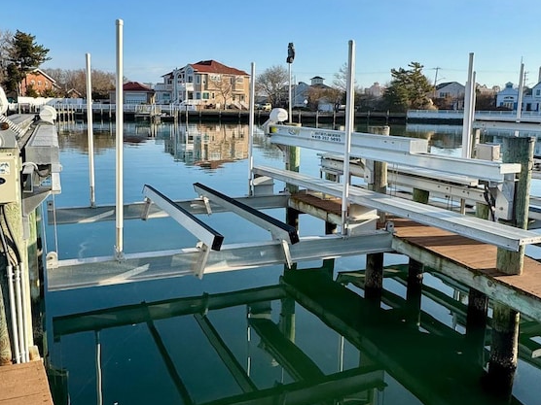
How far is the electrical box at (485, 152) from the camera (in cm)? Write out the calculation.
Edges: (473, 152), (500, 152)
Real size ≈ 31.5 cm
Apparent size = 500 - 473 = 27 px
Focal length ≈ 500 px
Depth = focal length * real size / apparent size = 500 * 31.5 / 27 = 583.3 cm
